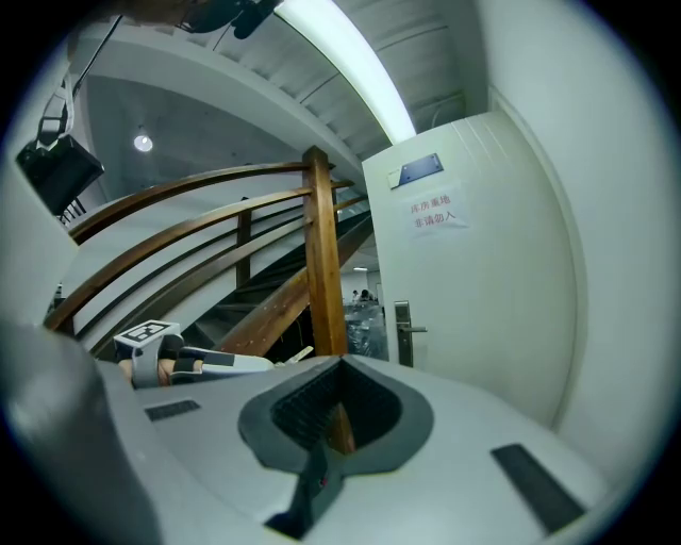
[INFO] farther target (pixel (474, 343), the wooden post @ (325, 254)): wooden post @ (325, 254)
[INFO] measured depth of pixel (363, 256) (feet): 13
